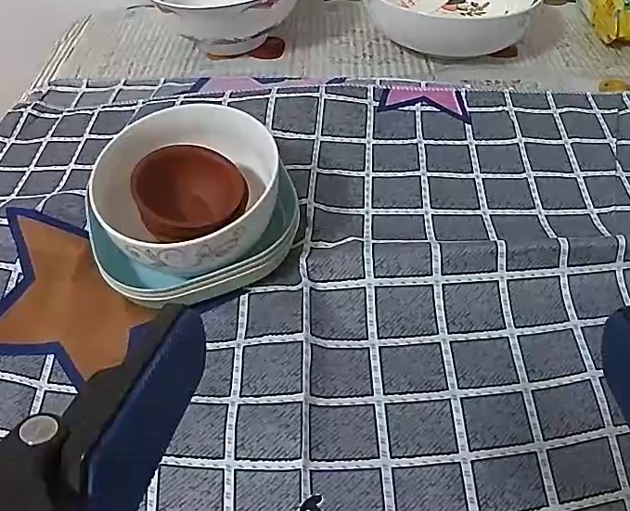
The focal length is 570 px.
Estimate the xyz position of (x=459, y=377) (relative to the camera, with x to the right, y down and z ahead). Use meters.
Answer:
(0.082, 0.073, 0.322)

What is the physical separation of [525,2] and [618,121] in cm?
16.9

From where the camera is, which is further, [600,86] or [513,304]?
[600,86]

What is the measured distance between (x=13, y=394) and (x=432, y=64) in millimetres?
463

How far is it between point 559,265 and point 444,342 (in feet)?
0.308

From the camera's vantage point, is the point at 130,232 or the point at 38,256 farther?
the point at 38,256

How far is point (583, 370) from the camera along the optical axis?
0.313m

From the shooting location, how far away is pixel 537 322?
13.40 inches

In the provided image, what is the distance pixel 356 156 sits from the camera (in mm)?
446

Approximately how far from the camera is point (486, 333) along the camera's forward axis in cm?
34.0

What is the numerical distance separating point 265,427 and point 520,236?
211 millimetres

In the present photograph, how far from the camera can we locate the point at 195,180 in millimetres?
365

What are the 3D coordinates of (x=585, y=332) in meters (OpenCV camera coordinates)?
(0.166, 0.053, 0.330)

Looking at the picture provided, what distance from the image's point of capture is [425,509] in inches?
10.76

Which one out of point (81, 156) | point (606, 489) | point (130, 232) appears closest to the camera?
point (606, 489)

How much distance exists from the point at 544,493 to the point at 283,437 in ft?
0.467

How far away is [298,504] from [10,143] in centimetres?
40.1

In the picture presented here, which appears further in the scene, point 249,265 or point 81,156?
point 81,156

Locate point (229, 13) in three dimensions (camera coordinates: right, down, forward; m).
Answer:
(-0.081, -0.211, 0.475)

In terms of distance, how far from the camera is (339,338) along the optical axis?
1.135ft

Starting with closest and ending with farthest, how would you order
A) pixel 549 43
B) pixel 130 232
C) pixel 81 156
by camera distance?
pixel 130 232
pixel 81 156
pixel 549 43

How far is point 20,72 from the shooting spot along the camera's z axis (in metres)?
0.714

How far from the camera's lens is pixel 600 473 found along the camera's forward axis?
0.890ft
